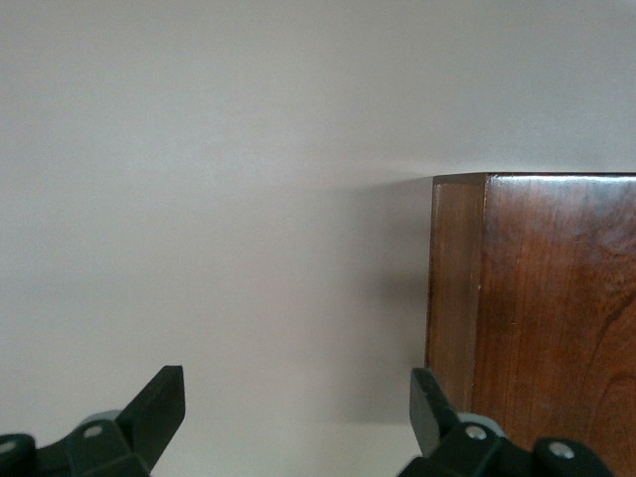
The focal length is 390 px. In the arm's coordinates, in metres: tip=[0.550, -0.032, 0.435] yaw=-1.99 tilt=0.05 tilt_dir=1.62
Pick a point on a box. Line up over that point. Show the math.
Box: pixel (537, 318)
Going straight down, the gripper lands at: (328, 250)
Error right in the image ≈ 0.217 m
Error up in the image ≈ -0.045 m
Image right, in the arm's axes = (cos(yaw), sin(yaw)) = (cos(-1.99), sin(-1.99)) = (-0.407, -0.913)
Image up, in the arm's axes = (-sin(yaw), cos(yaw)) = (0.913, -0.407)
Move = error right × image right + error up × image up = 0.217 × (-0.407, -0.913) + (-0.045) × (0.913, -0.407) = (-0.129, -0.180) m
Goal = tip + move = (0.550, -0.032) + (-0.129, -0.180) = (0.421, -0.212) m
Length of the move = √((-0.129)² + (-0.180)²) = 0.221 m
Lined up before moving (within 0.02 m)? 0.221 ≥ 0.02, so no
